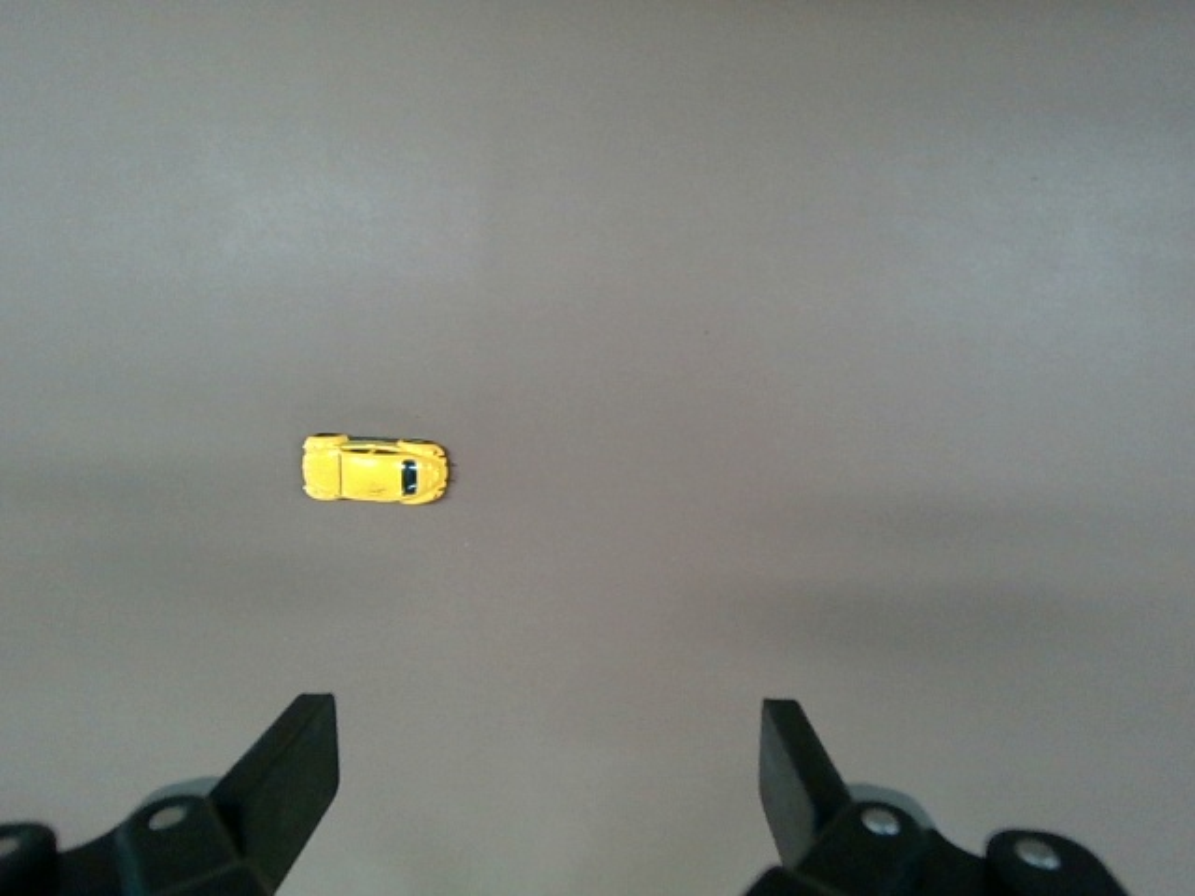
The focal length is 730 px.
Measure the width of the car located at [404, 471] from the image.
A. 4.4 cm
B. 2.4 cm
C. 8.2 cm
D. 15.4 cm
A
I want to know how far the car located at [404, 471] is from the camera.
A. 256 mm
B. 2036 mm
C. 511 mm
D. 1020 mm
C
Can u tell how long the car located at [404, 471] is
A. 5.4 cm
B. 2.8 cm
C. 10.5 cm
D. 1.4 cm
C
